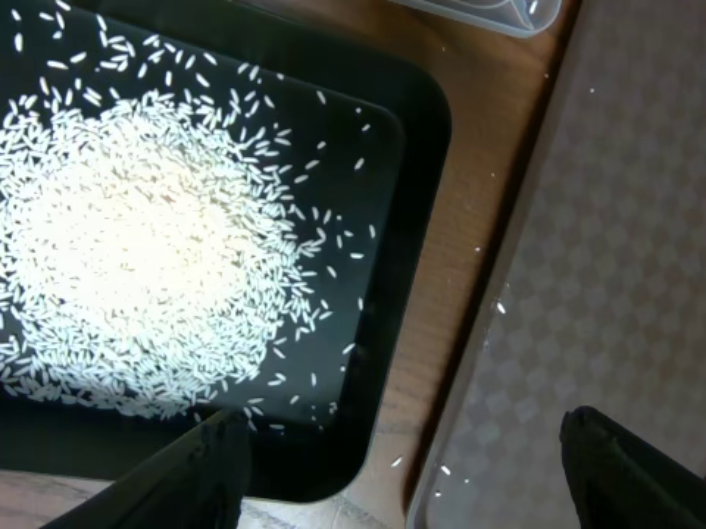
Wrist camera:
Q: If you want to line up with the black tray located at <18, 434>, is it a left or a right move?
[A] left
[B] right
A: [A]
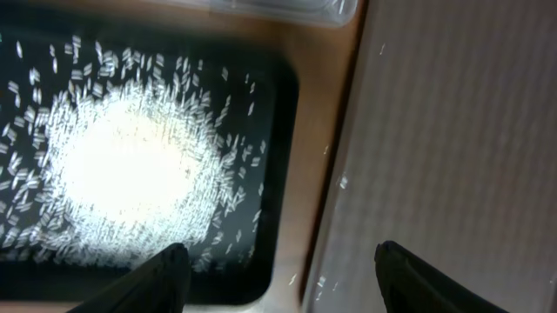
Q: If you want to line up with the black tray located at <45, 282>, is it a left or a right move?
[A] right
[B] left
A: [B]
